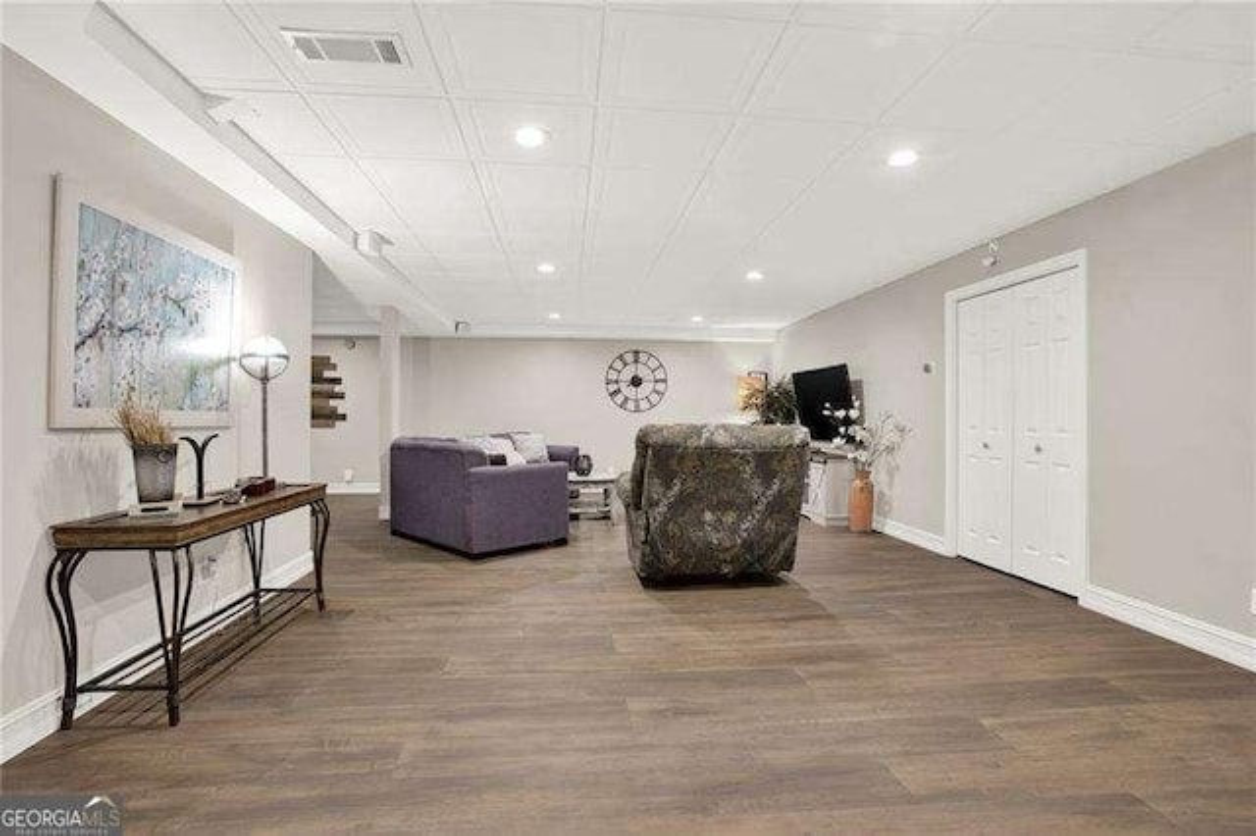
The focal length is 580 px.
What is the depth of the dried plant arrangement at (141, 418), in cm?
231.2
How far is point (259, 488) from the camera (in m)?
2.912
